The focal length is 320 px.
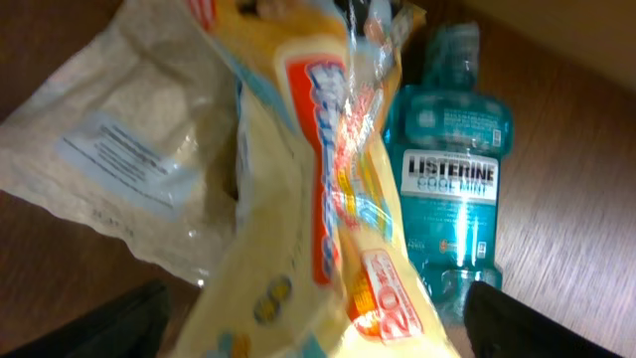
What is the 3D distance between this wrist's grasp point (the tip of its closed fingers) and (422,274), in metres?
0.107

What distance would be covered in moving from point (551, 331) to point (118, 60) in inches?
9.01

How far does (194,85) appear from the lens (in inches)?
7.34

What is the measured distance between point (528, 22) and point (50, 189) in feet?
1.046

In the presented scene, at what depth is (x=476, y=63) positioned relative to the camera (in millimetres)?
191

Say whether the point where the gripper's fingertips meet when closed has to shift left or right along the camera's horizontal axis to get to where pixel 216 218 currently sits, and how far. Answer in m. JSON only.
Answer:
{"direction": "left", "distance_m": 0.058}

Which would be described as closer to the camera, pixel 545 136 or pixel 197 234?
pixel 197 234

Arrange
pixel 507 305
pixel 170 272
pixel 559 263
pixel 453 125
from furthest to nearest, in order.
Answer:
pixel 559 263 > pixel 170 272 > pixel 453 125 > pixel 507 305

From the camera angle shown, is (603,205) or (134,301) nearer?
(134,301)

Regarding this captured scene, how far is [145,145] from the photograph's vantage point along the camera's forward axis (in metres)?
0.180

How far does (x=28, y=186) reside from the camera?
18.1cm

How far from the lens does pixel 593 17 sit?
7.72 inches

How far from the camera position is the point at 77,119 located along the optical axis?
179 millimetres

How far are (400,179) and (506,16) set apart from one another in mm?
148

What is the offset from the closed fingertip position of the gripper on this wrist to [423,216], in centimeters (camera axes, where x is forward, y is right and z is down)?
(8.3, 6.0, -1.4)

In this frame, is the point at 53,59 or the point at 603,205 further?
the point at 603,205

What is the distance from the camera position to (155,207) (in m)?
0.182

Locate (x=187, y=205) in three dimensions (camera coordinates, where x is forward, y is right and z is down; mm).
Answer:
(185, -74, 16)

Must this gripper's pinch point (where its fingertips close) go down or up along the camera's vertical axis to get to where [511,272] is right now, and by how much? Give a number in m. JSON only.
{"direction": "down", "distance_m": 0.030}

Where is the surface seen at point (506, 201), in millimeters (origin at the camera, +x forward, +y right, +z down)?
(220, 131, 16)

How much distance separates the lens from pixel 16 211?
7.59 inches

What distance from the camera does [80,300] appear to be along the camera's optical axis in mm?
193

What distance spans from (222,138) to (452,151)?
13.2 centimetres

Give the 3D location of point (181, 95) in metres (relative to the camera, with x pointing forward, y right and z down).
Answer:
(0.186, -0.078, -0.047)

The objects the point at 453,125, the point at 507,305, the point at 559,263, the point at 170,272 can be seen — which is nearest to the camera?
the point at 507,305

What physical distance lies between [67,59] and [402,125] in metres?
0.210

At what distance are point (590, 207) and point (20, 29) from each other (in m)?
0.396
